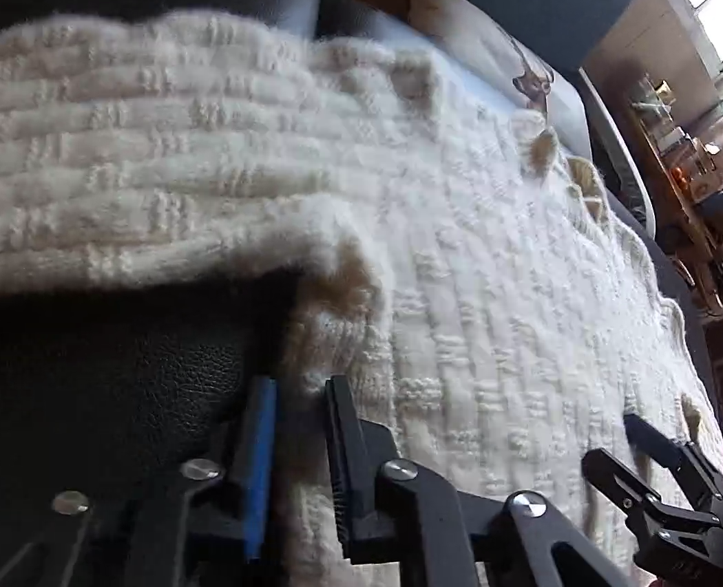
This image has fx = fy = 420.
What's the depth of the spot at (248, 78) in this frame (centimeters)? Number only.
15.8
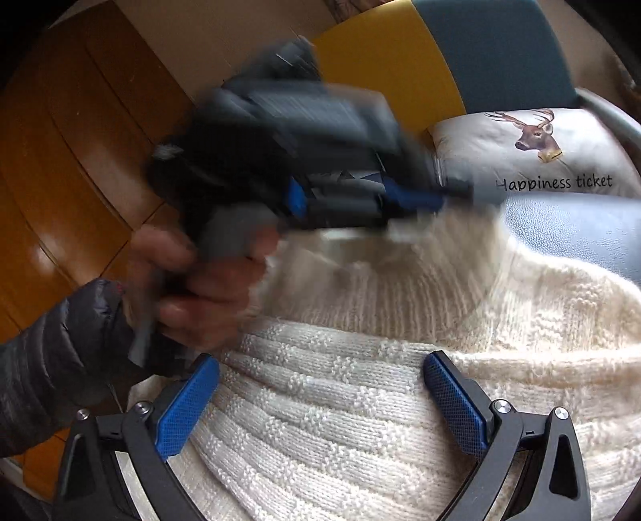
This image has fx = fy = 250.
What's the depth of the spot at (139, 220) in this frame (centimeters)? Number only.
92.9
